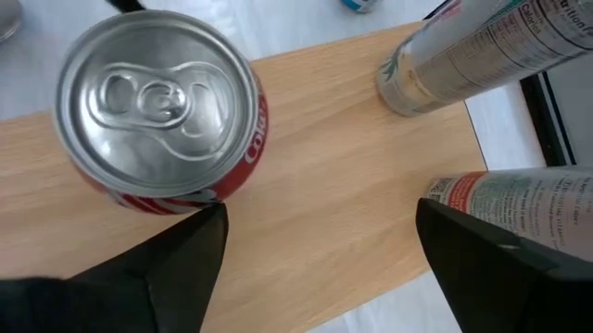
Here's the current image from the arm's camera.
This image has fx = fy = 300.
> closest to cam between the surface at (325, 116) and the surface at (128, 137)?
The surface at (128, 137) is in front.
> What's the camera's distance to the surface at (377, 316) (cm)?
That's 27.1 cm.
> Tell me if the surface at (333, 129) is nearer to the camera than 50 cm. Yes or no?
Yes.
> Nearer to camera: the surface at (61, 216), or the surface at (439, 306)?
The closer one is the surface at (61, 216).
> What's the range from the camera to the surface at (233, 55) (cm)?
9.2 cm from the camera.
